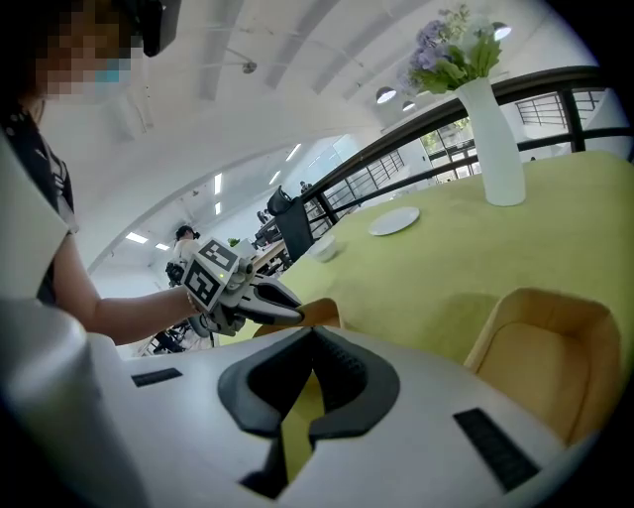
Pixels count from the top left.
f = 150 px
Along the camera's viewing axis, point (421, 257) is 23cm out.
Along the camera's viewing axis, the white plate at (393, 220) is 39cm out.
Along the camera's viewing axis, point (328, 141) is 435cm out.
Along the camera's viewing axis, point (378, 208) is 57cm out.
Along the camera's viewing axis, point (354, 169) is 74cm out.
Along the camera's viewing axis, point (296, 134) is 289cm out.
